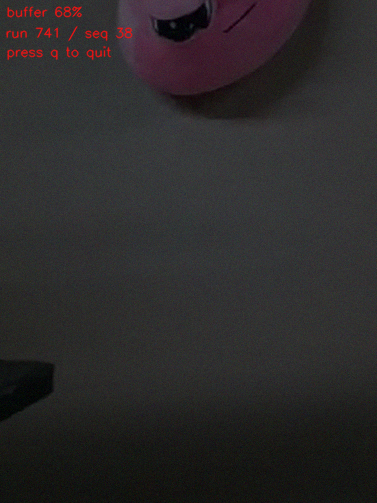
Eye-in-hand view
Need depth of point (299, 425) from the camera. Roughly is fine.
23in
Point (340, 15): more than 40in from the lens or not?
no
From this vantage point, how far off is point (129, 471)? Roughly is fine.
25in
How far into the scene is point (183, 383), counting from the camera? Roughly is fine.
24in
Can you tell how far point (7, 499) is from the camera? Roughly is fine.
26in
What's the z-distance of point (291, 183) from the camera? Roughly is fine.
23in
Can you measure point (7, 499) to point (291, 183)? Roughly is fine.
16in
